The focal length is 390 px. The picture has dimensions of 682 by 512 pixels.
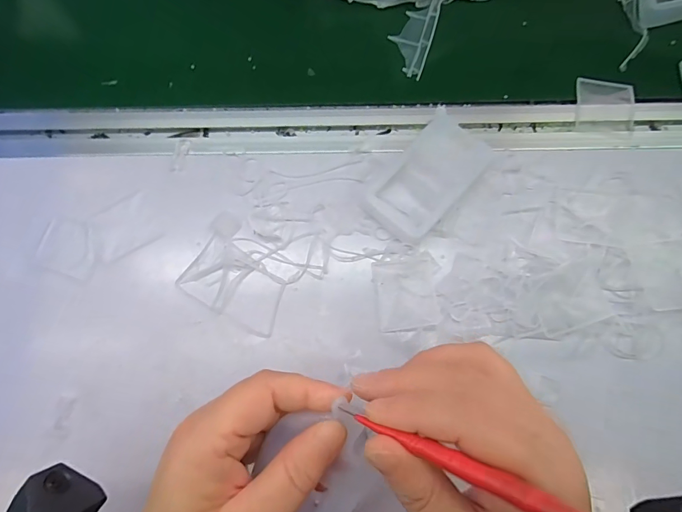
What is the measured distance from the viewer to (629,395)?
10.59 inches

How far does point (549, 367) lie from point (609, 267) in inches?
3.40

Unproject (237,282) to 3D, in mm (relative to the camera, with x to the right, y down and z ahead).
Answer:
(-78, 20, 291)

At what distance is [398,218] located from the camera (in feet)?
0.922

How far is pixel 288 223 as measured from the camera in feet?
0.975

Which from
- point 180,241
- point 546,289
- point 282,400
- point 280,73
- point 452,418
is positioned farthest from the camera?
point 280,73

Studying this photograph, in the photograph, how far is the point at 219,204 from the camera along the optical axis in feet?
0.988

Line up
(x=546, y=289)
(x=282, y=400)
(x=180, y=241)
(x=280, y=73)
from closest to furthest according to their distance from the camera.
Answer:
1. (x=282, y=400)
2. (x=546, y=289)
3. (x=180, y=241)
4. (x=280, y=73)

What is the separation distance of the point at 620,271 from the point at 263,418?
272 mm

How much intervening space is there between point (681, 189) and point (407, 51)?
0.801 ft

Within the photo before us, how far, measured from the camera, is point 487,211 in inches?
11.55

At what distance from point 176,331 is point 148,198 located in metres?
0.107

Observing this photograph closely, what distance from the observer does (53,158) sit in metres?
0.321

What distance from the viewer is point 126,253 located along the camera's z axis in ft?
0.970

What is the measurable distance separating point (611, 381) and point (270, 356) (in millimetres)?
240

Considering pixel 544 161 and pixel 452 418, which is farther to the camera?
pixel 544 161

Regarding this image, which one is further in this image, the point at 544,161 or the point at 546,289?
the point at 544,161

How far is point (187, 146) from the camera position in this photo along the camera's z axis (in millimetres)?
316

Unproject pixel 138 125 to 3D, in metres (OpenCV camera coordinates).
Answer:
(-0.174, -0.112, 0.332)

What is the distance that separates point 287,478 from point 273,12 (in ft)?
1.483

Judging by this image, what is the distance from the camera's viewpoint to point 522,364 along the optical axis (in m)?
0.270

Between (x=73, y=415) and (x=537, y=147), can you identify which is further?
(x=537, y=147)

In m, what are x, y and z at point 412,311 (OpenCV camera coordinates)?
(0.052, 0.040, 0.279)
